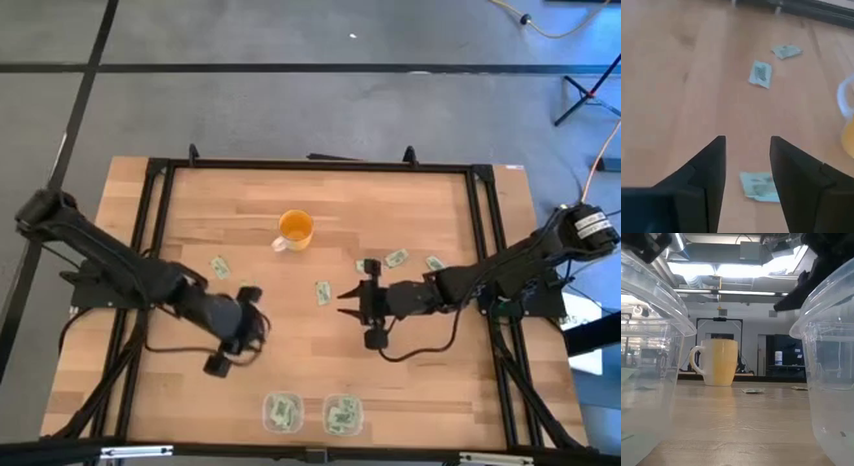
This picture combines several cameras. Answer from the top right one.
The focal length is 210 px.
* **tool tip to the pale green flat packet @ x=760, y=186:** 130mm
